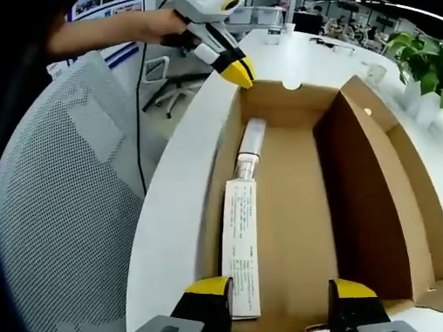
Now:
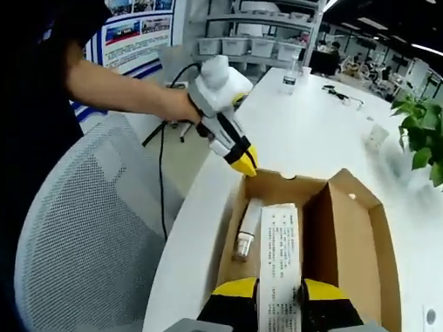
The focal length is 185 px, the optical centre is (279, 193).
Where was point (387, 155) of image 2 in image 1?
[389, 91]
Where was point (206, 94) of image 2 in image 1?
[192, 0]
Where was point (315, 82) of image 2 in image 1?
[301, 35]
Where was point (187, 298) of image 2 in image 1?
[176, 258]
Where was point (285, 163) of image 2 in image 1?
hidden
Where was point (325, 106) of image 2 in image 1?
[315, 54]
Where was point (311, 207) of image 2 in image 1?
[322, 129]
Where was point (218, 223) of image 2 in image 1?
[211, 156]
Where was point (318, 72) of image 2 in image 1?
[302, 32]
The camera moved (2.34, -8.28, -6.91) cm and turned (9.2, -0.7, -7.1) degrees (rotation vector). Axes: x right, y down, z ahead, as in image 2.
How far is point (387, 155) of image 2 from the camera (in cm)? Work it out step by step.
Match in image 1: (389, 91)
Lens distortion: too large to triangulate
Depth ~ 63.2 cm
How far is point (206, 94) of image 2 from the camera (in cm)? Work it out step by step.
Match in image 1: (192, 0)
Lens distortion: too large to triangulate
Depth ~ 20.9 cm
